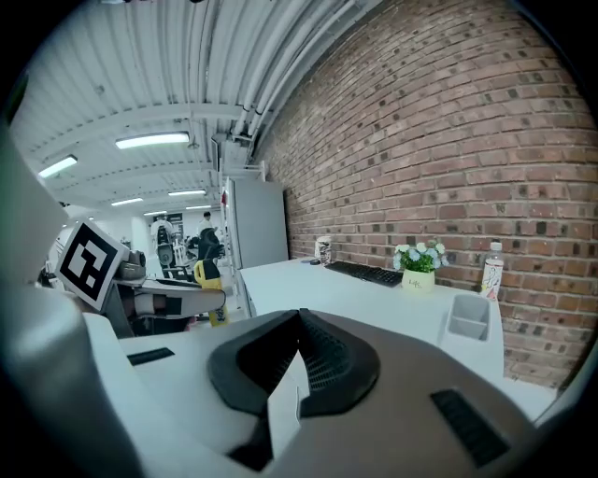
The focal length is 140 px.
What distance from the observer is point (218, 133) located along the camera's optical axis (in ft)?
6.19

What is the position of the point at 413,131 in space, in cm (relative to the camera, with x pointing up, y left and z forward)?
(46.2, -47.7, 40.9)

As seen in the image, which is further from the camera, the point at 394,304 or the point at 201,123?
the point at 201,123

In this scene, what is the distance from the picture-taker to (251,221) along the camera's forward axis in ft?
4.10

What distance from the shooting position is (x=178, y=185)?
11.024 ft

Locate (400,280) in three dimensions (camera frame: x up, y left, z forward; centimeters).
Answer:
(-16.1, -40.7, 49.4)

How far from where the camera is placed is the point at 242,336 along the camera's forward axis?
6.4cm

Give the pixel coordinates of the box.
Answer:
(469, 317)

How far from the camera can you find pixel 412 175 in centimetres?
46.9

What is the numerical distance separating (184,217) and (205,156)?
1841 millimetres

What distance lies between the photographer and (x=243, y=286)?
1233mm

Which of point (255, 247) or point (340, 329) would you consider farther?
point (255, 247)

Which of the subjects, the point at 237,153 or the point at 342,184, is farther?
the point at 237,153

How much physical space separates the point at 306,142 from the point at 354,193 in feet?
2.26

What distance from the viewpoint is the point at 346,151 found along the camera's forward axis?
2.428 ft

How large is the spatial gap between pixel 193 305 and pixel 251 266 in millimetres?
1197

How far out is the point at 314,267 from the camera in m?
0.87

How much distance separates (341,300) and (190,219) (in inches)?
176.54
